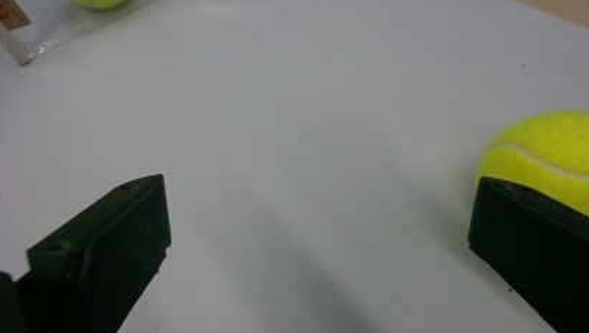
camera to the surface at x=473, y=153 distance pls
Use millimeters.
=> roughly 193 millimeters
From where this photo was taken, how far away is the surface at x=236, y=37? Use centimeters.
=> roughly 26.8 centimeters
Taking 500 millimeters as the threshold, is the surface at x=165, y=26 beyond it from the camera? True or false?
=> false
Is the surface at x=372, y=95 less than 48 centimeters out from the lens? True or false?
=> true
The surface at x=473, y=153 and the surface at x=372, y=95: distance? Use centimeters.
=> roughly 7.7 centimeters
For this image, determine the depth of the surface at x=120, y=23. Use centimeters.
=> roughly 29.0 centimeters
